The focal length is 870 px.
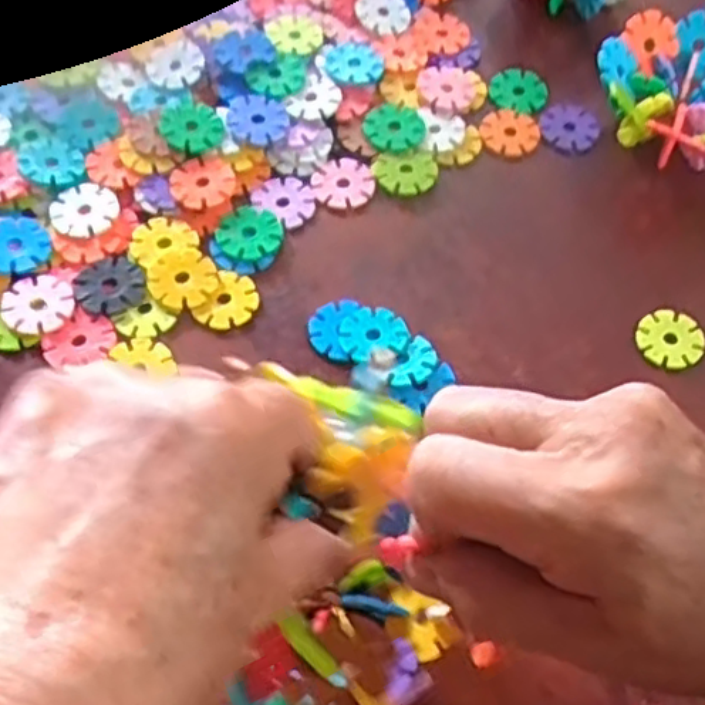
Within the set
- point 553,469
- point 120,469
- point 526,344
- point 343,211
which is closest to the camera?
point 120,469

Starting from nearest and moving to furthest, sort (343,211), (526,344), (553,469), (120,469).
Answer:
(120,469), (553,469), (526,344), (343,211)

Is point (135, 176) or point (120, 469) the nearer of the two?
point (120, 469)

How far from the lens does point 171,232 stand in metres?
0.431

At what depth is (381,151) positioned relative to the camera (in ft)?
1.504

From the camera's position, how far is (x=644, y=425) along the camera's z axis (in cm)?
19.8

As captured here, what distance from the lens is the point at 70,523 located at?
0.159 m

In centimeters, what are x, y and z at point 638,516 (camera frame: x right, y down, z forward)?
(6.3, 3.6, 18.6)

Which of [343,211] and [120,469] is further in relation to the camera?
[343,211]

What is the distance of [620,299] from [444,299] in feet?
0.281

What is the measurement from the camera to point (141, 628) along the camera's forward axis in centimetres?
15.0

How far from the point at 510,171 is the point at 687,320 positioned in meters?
0.122

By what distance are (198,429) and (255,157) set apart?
0.303 m

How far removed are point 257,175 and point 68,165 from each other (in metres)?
0.092

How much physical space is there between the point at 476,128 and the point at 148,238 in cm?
17.8

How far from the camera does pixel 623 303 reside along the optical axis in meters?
0.414

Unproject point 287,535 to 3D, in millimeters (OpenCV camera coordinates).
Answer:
(-16, 45, 211)

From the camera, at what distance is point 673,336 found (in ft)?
1.307

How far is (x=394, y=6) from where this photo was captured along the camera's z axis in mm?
509

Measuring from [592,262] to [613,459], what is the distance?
0.255 m

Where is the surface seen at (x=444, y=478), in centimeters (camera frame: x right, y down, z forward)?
(2.1, 2.9, 19.8)

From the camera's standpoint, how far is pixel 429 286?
0.419m
